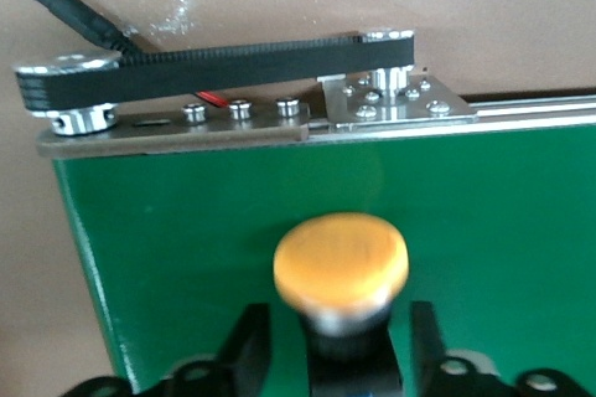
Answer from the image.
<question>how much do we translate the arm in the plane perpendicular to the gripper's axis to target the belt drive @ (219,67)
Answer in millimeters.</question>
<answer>left: 37 mm, up: 88 mm</answer>
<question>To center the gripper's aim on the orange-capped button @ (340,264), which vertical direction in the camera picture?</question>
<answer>up</answer>
